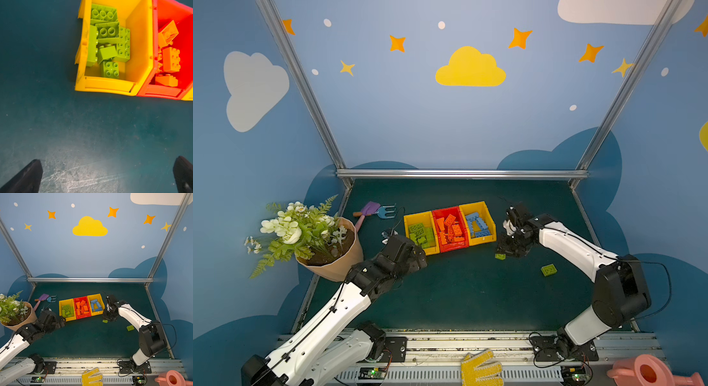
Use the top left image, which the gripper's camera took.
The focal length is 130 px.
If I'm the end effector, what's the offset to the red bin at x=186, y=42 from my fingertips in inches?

right 7.0, up 1.6 and forward 9.0

